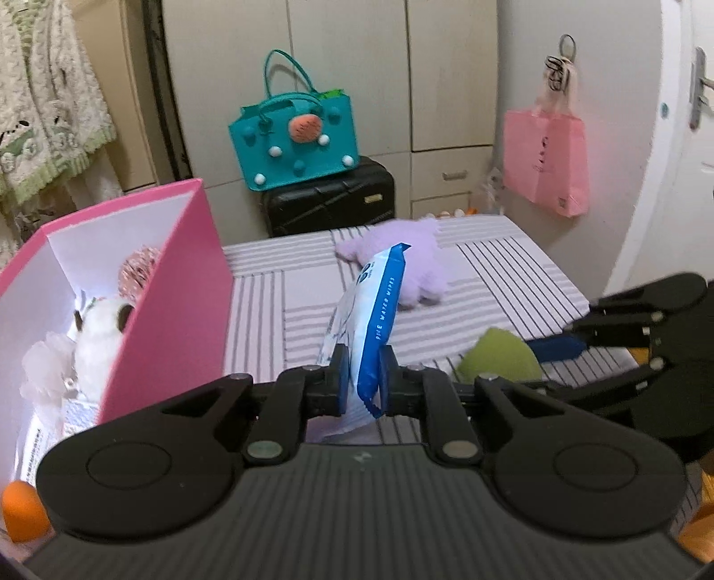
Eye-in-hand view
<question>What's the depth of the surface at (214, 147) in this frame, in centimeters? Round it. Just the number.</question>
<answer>84</answer>
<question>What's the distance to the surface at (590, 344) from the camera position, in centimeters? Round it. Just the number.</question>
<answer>16</answer>
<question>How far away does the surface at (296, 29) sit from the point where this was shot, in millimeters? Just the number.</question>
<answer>704</answer>
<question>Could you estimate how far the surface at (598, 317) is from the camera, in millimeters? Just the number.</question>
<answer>159</answer>
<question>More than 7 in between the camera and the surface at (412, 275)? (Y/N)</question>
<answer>Y</answer>
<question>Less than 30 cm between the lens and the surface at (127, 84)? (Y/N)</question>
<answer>N</answer>
